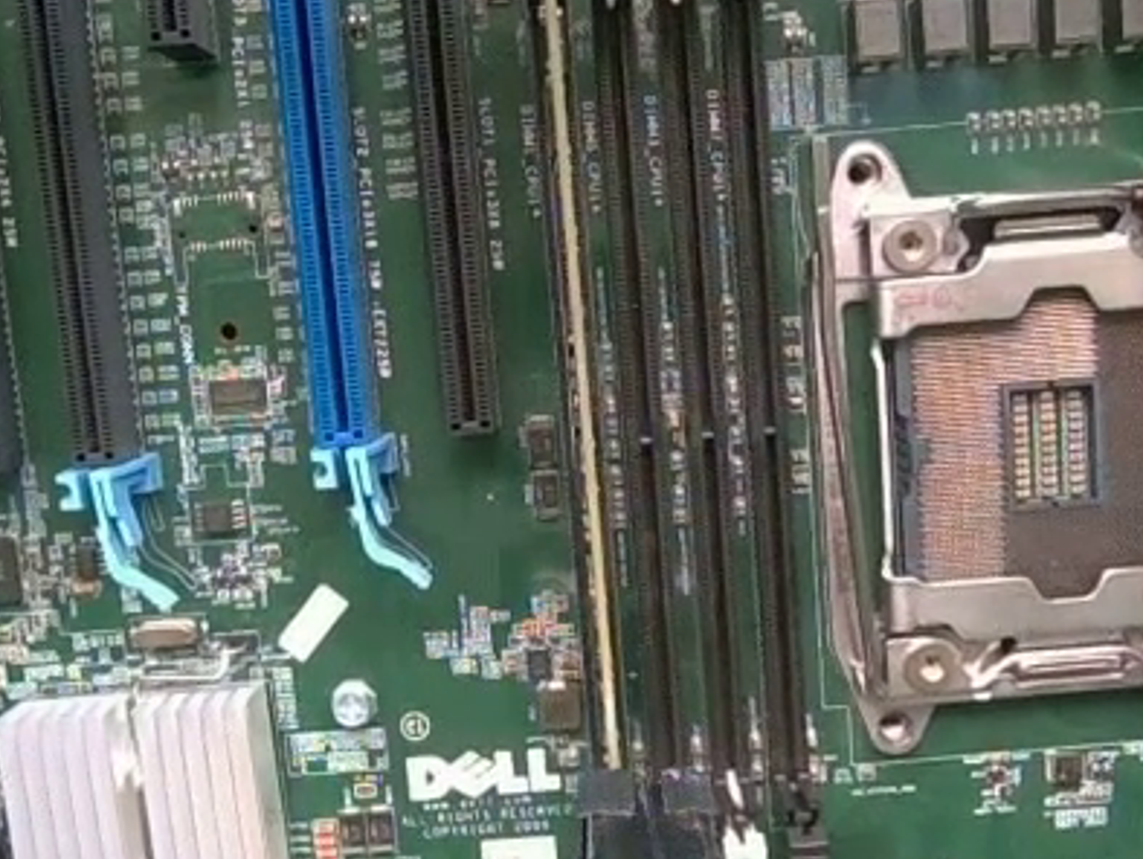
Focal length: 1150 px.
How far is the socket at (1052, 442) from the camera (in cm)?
19.2
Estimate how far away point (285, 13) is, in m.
0.178
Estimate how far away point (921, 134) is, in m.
0.187
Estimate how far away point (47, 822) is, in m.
0.191
